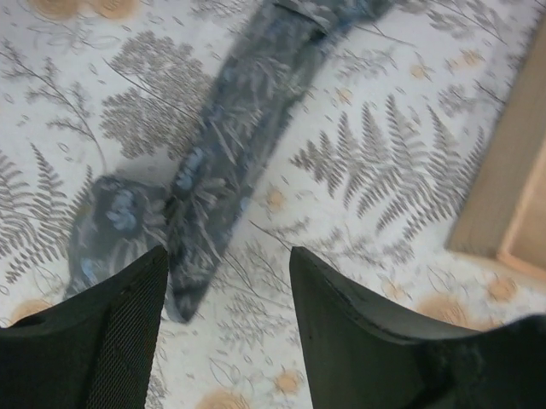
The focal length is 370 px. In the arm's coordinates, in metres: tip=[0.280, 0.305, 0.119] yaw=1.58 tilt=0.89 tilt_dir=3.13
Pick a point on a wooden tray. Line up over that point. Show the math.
Wooden tray: pixel (520, 198)
Going straight down, the gripper lands at: (226, 237)
Gap right in the picture ~ 0.177 m
Gap up in the picture ~ 0.025 m
Picture right, in the arm's axes = (cos(yaw), sin(yaw)) = (cos(1.58), sin(1.58)) = (-0.009, 1.000)
Picture up, in the arm's axes = (-sin(yaw), cos(yaw)) = (-1.000, -0.009)
Move = gap right * picture right + gap up * picture up = 0.177 * (-0.009, 1.000) + 0.025 * (-1.000, -0.009) = (-0.027, 0.177) m
Target = tip + move = (0.280, 0.305) + (-0.027, 0.177) = (0.253, 0.482) m
Length of the move = sqrt((-0.027)**2 + 0.177**2) = 0.179 m
Already lined up (within 0.02 m)? 0.179 >= 0.02, so no
